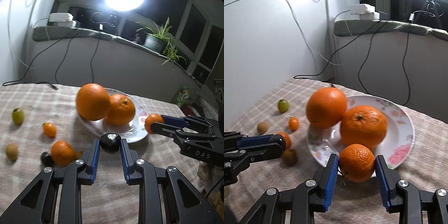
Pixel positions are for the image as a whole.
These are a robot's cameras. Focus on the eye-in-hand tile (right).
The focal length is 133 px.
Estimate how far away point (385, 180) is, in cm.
8.5
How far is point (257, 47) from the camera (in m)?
0.308
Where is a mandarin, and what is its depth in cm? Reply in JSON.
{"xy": [356, 162], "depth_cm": 11.4}
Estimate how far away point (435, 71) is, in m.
0.417
